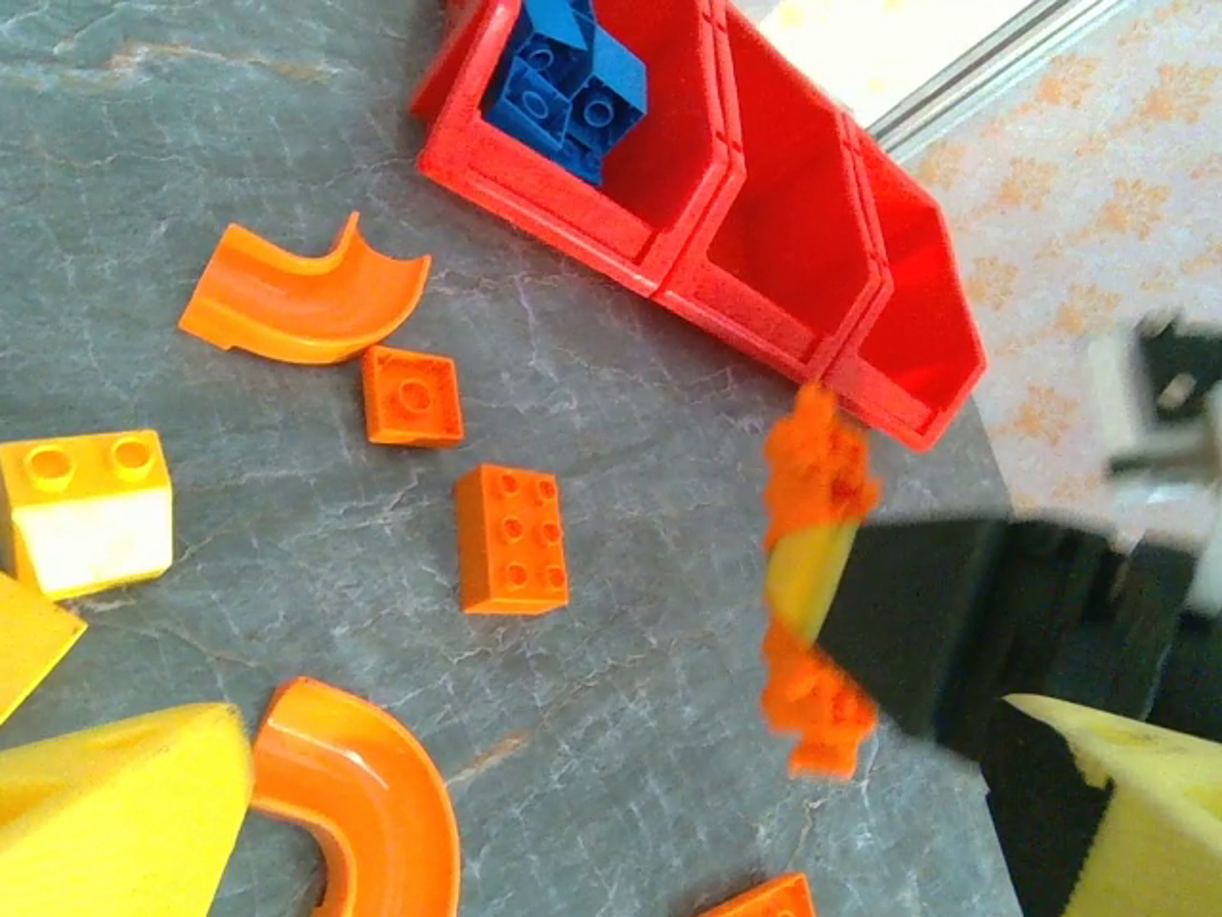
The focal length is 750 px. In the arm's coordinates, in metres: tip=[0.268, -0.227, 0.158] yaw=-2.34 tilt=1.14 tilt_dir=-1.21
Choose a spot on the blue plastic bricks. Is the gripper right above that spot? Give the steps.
Blue plastic bricks: pixel (564, 77)
Spot straight below the gripper: (228, 812)
Gap right in the picture ≈ 0.058 m
Gap up in the picture ≈ 0.297 m
Picture right, in the arm's axes = (cos(yaw), sin(yaw)) = (cos(-2.34), sin(-2.34)) = (-0.696, -0.718)
Picture up, in the arm's axes = (-sin(yaw), cos(yaw)) = (0.718, -0.696)
Move = gap right × picture right + gap up × picture up = 0.058 × (-0.696, -0.718) + 0.297 × (0.718, -0.696) = (0.173, -0.248) m
Goal = tip + move = (0.268, -0.227) + (0.173, -0.248) = (0.441, -0.475) m
Distance to move = √(0.173² + (-0.248)²) = 0.302 m
Lined up (within 0.02 m)? 0.302 ≥ 0.02, so no
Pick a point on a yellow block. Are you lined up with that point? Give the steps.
Yellow block: pixel (86, 507)
Spot straight below the gripper: (228, 812)
Gap right in the picture ≈ -0.054 m
Gap up in the picture ≈ 0.058 m
Picture right, in the arm's axes = (cos(yaw), sin(yaw)) = (cos(-2.34), sin(-2.34)) = (-0.696, -0.718)
Picture up, in the arm's axes = (-sin(yaw), cos(yaw)) = (0.718, -0.696)
Move = gap right × picture right + gap up × picture up = -0.054 × (-0.696, -0.718) + 0.058 × (0.718, -0.696) = (0.079, -0.002) m
Goal = tip + move = (0.268, -0.227) + (0.079, -0.002) = (0.347, -0.229) m
Distance to move = √(0.079² + (-0.002)²) = 0.079 m
Lined up (within 0.02 m)? 0.079 ≥ 0.02, so no
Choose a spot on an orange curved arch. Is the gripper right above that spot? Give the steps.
Orange curved arch: pixel (306, 297)
Spot straight below the gripper: (228, 812)
Gap right in the picture ≈ -0.015 m, ignoring height (the point only appears right of the landing spot because of the viewpoint)
Gap up in the picture ≈ 0.151 m
Picture right, in the arm's axes = (cos(yaw), sin(yaw)) = (cos(-2.34), sin(-2.34)) = (-0.696, -0.718)
Picture up, in the arm's axes = (-sin(yaw), cos(yaw)) = (0.718, -0.696)
Move = gap right × picture right + gap up × picture up = -0.015 × (-0.696, -0.718) + 0.151 × (0.718, -0.696) = (0.119, -0.094) m
Goal = tip + move = (0.268, -0.227) + (0.119, -0.094) = (0.387, -0.321) m
Distance to move = √(0.119² + (-0.094)²) = 0.152 m
Lined up (within 0.02 m)? 0.152 ≥ 0.02, so no
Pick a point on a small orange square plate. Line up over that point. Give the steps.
Small orange square plate: pixel (411, 398)
Spot straight below the gripper: (228, 812)
Gap right in the picture ≈ 0.028 m
Gap up in the picture ≈ 0.133 m
Picture right, in the arm's axes = (cos(yaw), sin(yaw)) = (cos(-2.34), sin(-2.34)) = (-0.696, -0.718)
Picture up, in the arm's axes = (-sin(yaw), cos(yaw)) = (0.718, -0.696)
Move = gap right × picture right + gap up × picture up = 0.028 × (-0.696, -0.718) + 0.133 × (0.718, -0.696) = (0.076, -0.113) m
Goal = tip + move = (0.268, -0.227) + (0.076, -0.113) = (0.344, -0.340) m
Distance to move = √(0.076² + (-0.113)²) = 0.136 m
Already lined up (within 0.02 m)? 0.136 ≥ 0.02, so no
